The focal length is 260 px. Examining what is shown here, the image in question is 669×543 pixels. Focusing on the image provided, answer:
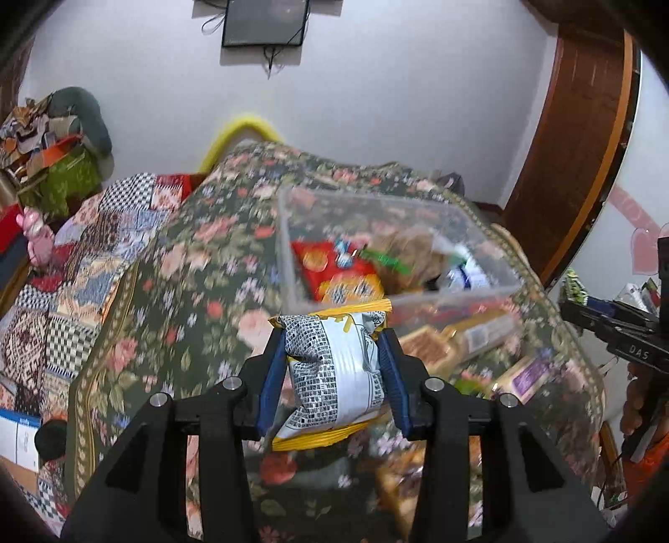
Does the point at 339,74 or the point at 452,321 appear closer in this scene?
the point at 452,321

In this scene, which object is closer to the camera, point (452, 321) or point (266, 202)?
point (452, 321)

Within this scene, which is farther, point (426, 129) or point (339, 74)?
point (426, 129)

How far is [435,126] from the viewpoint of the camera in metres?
1.405

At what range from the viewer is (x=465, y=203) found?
0.556m

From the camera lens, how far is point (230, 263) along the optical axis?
28.1cm

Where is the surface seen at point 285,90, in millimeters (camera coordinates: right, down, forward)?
(-263, -941, 1093)

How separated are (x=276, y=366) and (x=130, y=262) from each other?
678mm

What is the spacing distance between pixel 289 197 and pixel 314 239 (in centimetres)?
7.4

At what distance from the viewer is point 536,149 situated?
1.450 m

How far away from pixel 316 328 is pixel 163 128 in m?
1.527

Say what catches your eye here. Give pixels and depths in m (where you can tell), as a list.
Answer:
- wooden door (573, 146)
- clear plastic box (418, 299)
- floral blanket (188, 293): 0.246 m

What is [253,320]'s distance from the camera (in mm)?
237

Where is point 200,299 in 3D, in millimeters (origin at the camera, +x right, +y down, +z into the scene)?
(-141, 31, 240)

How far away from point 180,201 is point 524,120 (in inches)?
94.55

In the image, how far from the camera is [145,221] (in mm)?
652

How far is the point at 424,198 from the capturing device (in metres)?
0.568

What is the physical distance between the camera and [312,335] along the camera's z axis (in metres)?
0.113
